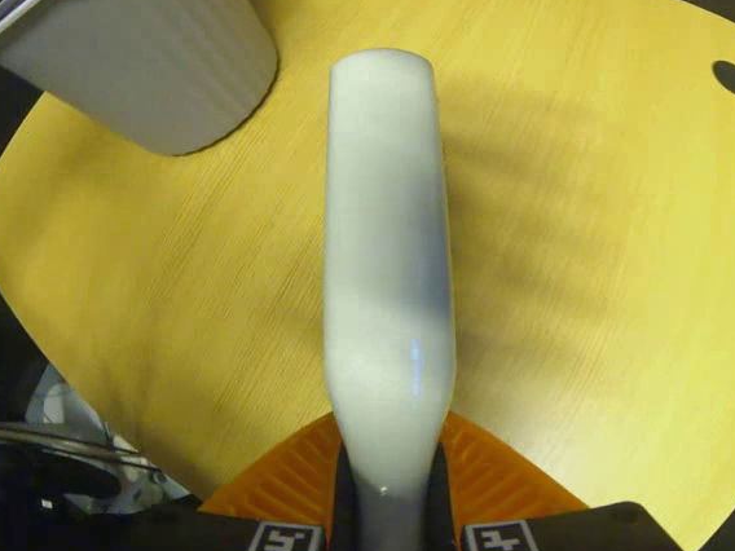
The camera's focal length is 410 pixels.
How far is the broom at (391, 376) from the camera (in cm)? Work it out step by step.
Actual size ≈ 3.0 cm
Edges: (324, 378), (453, 376)
Apparent size = √((453 - 324)² + (378 - 376)²) = 129 px
Distance from the camera = focal length · actual size / apparent size = 410 · 3.0 / 129 = 9.5 cm
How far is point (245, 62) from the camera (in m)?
0.225
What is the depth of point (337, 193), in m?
0.097
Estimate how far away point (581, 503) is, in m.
0.075
